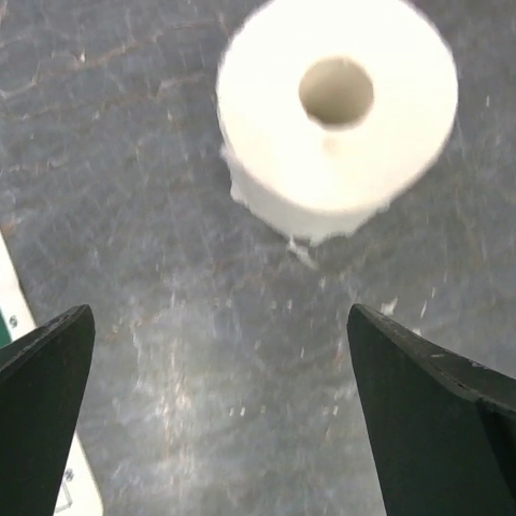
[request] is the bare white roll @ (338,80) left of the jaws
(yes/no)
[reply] No
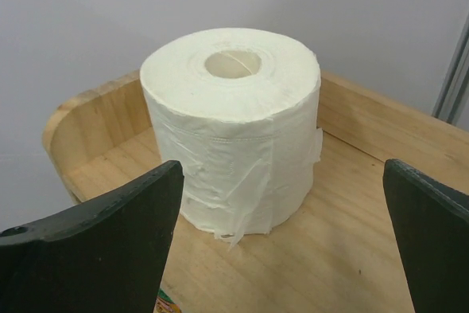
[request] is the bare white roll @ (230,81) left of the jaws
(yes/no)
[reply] Yes
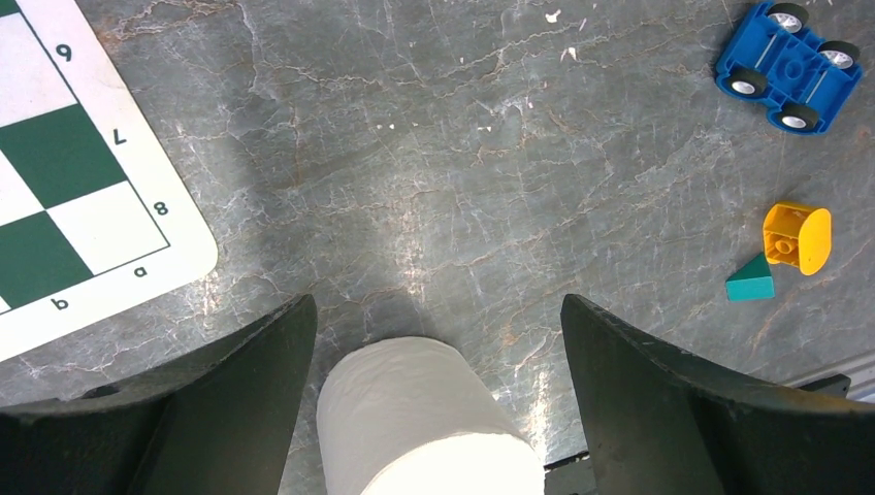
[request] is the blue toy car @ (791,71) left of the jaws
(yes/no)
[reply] No
